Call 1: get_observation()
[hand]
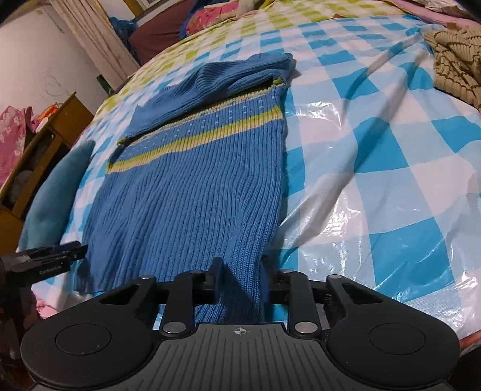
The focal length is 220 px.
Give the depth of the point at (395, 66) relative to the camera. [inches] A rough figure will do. About 8 inches.
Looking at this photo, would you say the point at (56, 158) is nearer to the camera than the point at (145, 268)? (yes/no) No.
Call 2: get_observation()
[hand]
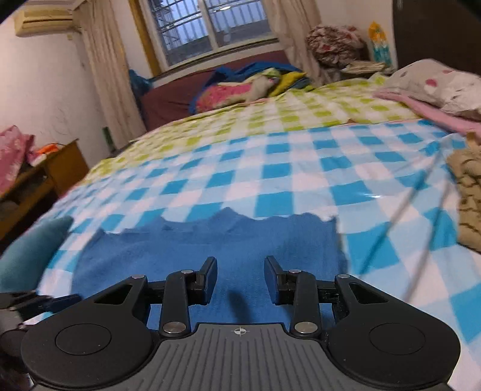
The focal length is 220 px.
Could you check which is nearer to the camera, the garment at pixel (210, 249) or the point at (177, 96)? The garment at pixel (210, 249).
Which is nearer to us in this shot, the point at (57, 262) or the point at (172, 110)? The point at (57, 262).
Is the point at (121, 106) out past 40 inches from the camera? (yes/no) Yes.
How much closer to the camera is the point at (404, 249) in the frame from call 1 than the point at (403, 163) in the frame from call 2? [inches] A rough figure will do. 8 inches.
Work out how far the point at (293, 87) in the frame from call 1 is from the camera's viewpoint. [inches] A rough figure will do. About 11 inches.
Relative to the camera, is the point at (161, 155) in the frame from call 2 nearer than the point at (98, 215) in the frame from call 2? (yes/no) No.
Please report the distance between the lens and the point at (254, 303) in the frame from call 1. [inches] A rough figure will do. About 5 inches.
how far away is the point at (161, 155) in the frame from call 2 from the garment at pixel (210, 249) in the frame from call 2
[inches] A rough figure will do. About 24 inches.
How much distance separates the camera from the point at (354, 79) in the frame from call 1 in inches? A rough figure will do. About 9 inches.
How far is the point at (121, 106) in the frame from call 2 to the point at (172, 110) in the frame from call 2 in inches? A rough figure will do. About 23 inches.
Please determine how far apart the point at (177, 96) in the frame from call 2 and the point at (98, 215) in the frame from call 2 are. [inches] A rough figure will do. About 77 inches.
